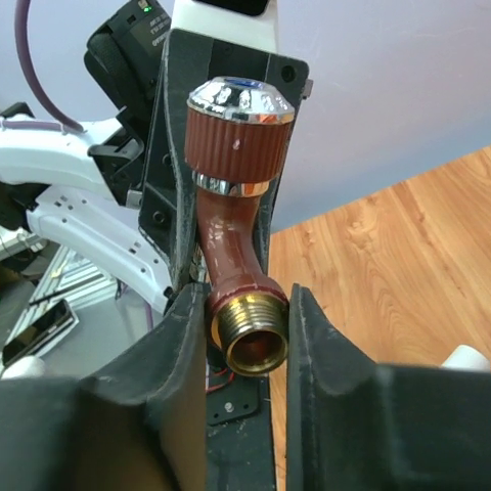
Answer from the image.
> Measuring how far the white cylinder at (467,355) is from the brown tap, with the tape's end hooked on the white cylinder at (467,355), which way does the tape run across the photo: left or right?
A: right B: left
B: left
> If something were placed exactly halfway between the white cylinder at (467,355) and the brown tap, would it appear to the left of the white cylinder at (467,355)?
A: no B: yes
B: yes
